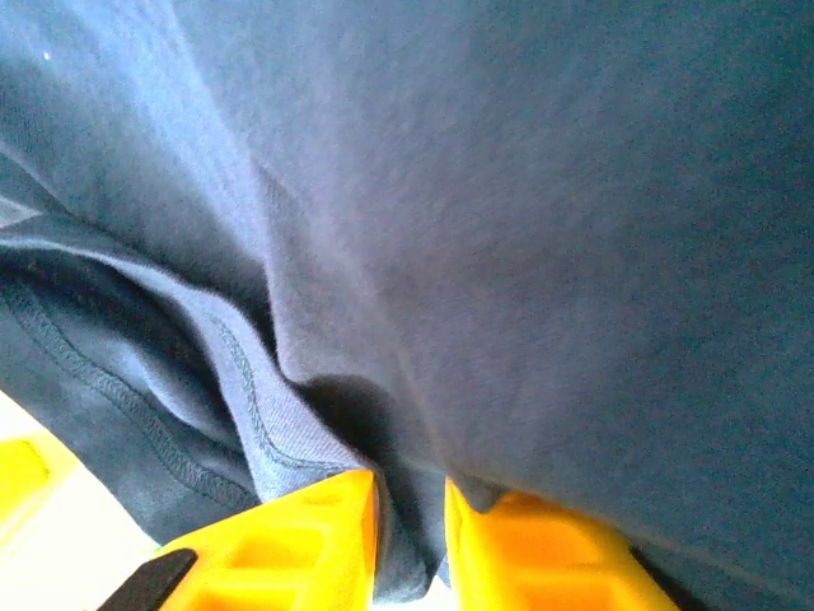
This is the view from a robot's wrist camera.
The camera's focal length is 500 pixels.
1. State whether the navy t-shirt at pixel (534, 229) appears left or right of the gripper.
Should be right.
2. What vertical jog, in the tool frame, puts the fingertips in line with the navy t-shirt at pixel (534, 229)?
Around 55 millimeters up, I think.
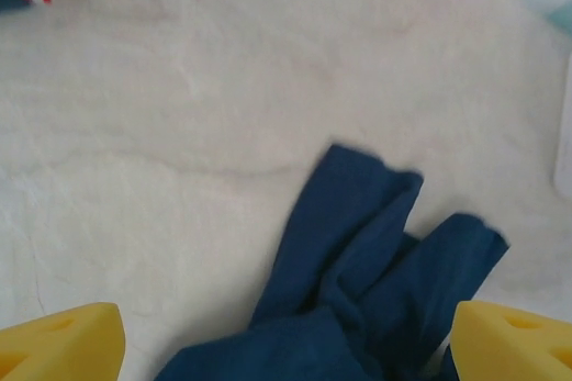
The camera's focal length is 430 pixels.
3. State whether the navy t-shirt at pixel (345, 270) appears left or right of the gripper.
Should be right.
